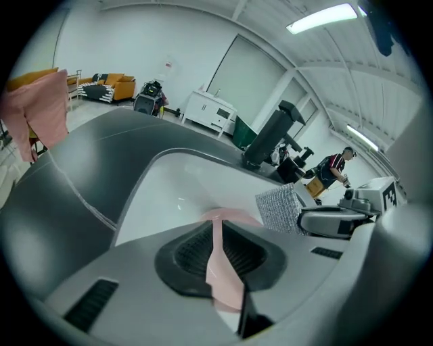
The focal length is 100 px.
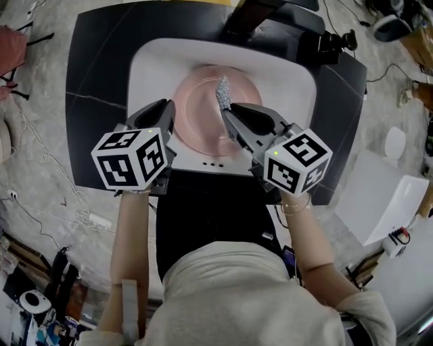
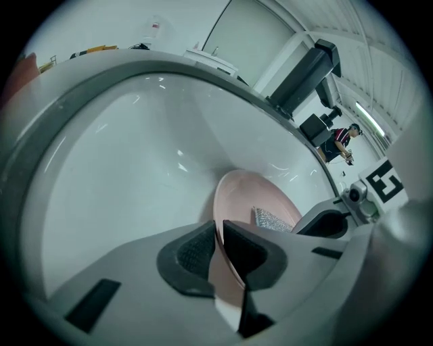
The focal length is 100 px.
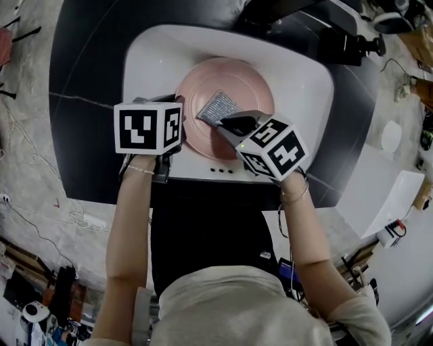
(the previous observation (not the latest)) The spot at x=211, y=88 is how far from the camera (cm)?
about 9.8 cm
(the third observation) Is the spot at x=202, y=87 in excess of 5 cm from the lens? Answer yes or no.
yes
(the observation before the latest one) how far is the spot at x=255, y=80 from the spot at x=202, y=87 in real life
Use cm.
about 303.6 cm
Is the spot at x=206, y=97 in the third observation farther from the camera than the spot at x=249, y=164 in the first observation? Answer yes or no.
no
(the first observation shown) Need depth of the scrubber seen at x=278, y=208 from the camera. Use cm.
about 12.7 cm
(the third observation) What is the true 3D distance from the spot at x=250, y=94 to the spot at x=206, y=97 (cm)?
about 5.9 cm
